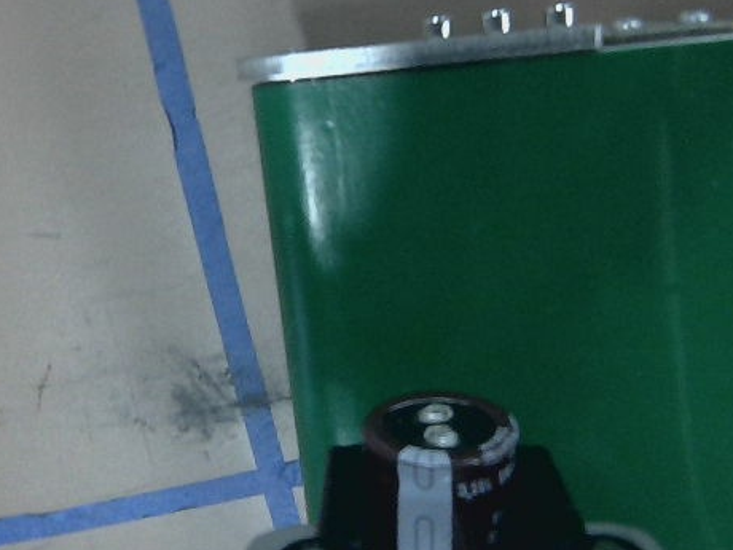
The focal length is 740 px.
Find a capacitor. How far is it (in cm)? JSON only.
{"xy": [440, 448], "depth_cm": 13.6}
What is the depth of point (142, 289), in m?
0.249
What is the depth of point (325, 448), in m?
0.186
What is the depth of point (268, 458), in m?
0.265
